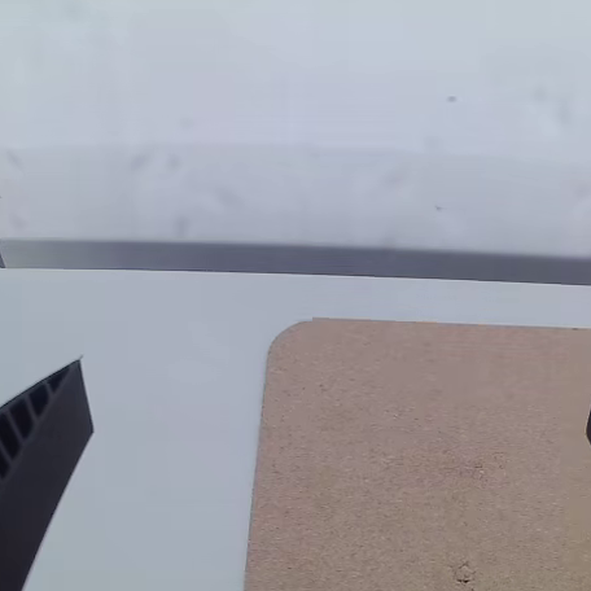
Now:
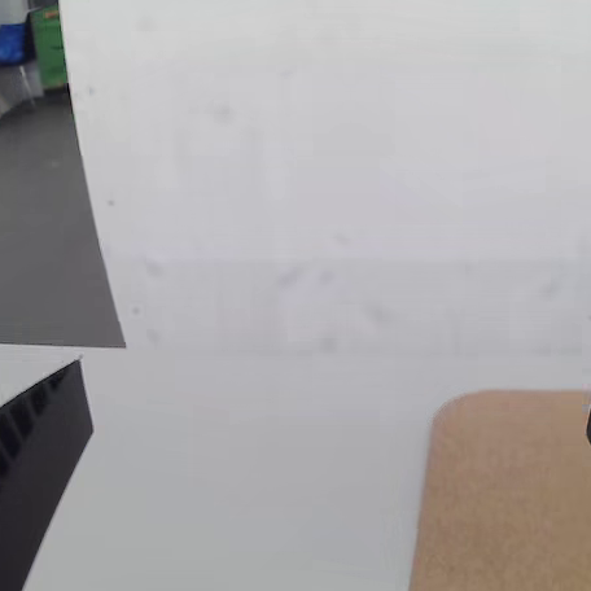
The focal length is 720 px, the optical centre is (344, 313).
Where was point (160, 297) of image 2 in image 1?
[18, 185]
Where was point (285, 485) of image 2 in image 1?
[126, 410]
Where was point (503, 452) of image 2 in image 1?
[326, 379]
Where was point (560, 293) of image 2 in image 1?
[405, 184]
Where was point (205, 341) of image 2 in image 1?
[61, 223]
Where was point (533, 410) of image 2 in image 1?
[358, 333]
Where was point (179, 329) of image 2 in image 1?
[37, 214]
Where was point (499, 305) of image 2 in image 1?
[343, 192]
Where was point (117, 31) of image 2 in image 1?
out of view
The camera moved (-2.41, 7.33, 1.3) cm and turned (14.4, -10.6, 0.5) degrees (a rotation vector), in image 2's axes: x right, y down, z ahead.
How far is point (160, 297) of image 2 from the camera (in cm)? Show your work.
In image 1: (18, 185)
Lens distortion: too large to triangulate
Depth: about 85.1 cm
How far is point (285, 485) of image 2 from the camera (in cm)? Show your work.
In image 1: (126, 410)
Lens distortion: too large to triangulate
Depth: about 42.8 cm
